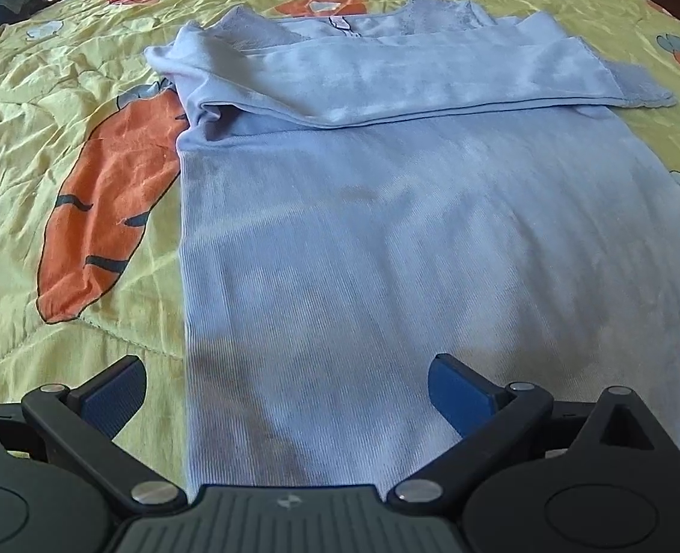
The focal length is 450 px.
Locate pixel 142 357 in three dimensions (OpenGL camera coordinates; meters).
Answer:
(-0.077, -0.033, -0.164)

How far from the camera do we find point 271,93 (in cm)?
25.8

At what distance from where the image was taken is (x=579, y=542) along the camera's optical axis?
0.157ft

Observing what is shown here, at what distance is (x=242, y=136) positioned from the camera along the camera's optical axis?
24.0 cm

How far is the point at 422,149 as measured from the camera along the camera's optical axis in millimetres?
235

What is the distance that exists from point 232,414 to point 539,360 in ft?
0.366

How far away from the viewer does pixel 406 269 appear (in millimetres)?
184

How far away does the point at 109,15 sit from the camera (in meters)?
0.431

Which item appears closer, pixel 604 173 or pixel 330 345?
pixel 330 345

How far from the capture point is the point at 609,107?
27.4 centimetres

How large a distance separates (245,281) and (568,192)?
0.167 metres

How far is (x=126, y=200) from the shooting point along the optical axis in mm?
218

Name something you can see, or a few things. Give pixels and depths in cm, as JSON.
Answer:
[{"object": "chest", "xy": [383, 81], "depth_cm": 27.0}]

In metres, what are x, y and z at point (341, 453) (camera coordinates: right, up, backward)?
(0.002, -0.058, -0.139)

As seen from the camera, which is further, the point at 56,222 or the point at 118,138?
the point at 118,138

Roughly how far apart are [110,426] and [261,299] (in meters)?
0.085

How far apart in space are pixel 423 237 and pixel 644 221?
0.129 metres
